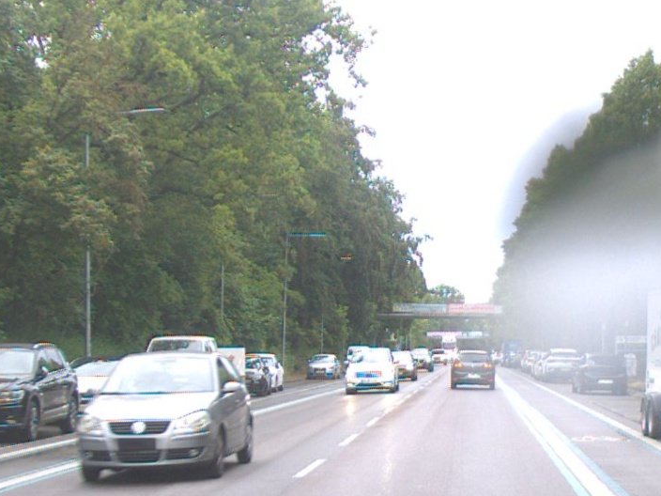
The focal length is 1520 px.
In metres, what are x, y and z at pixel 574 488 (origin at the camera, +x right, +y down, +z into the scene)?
(2.63, 2.48, 16.13)

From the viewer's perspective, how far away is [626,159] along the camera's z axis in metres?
55.8

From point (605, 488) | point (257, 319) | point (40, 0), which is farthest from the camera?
point (257, 319)

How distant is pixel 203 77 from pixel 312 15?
4.30 m

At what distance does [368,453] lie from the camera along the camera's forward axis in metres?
21.5

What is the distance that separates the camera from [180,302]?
181 ft

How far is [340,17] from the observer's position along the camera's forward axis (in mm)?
54247

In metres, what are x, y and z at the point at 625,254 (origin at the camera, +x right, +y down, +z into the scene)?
(11.32, 0.21, 57.48)

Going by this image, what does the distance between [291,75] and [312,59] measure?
1231 millimetres

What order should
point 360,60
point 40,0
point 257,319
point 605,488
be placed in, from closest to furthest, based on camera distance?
point 605,488 → point 40,0 → point 360,60 → point 257,319

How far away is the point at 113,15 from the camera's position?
49.9 metres

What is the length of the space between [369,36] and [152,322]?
1228cm

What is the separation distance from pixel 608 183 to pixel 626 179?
69 cm

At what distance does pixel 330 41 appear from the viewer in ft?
178

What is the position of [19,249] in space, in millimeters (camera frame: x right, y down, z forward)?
(-8143, 70, 41035)

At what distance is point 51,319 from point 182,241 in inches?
603

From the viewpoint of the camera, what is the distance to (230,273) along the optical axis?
70.9m

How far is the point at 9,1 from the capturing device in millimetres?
43177

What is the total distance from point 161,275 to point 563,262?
30.5 m

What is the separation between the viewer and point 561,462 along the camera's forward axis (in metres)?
20.1

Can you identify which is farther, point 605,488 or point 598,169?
point 598,169
